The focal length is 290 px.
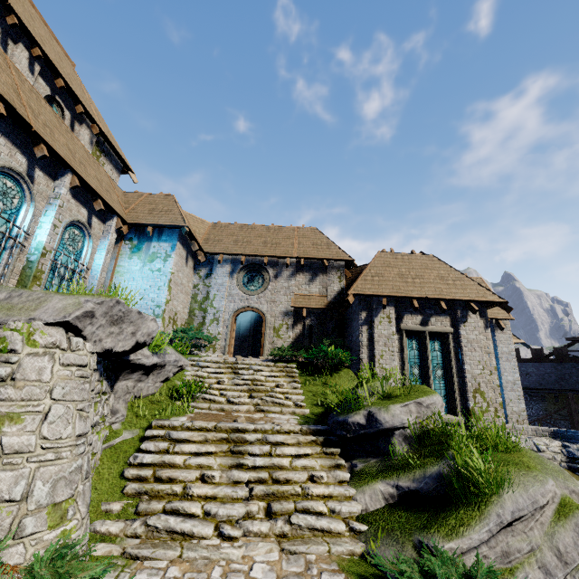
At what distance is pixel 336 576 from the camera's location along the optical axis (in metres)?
4.54

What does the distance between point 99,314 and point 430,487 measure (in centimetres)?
727

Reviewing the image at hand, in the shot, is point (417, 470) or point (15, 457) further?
point (417, 470)

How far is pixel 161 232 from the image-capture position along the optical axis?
48.1 ft

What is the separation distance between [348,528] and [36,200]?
13.1m

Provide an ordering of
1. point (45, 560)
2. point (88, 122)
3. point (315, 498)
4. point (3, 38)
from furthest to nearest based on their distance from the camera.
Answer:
point (88, 122) → point (3, 38) → point (315, 498) → point (45, 560)

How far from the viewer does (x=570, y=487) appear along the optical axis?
18.5 feet

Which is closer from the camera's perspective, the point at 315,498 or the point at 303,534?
the point at 303,534

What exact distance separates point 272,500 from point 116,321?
4843 mm

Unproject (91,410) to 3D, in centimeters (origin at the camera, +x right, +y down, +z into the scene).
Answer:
(-338, 207, 496)

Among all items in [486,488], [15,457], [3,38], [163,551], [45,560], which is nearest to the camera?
[45,560]

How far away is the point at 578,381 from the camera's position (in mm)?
28109

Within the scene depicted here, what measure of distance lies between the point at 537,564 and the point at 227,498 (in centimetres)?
526

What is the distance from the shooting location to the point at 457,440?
666cm

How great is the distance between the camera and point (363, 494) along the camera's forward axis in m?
6.16

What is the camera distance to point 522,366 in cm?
3108

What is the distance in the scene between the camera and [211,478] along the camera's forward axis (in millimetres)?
6059

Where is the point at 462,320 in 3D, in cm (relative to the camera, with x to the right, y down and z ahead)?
(783, 141, 1308)

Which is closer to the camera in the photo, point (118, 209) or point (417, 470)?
point (417, 470)

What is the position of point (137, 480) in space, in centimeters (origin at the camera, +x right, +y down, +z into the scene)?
(-311, 391, 591)

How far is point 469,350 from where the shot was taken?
1266 centimetres

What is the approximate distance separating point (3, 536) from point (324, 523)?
4.72 metres

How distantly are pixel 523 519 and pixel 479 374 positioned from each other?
8.51 meters
